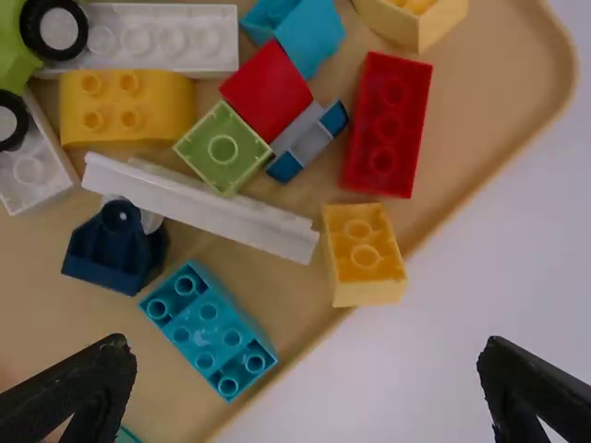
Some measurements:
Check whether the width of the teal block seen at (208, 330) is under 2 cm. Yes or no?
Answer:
No.
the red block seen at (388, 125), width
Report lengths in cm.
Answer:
3.4 cm.
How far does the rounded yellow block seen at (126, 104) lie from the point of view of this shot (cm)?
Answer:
16.1 cm.
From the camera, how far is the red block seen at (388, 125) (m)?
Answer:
0.170 m.
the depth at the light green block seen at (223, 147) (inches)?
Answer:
6.5 in.
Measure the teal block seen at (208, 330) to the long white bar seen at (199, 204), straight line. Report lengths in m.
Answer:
0.062 m.
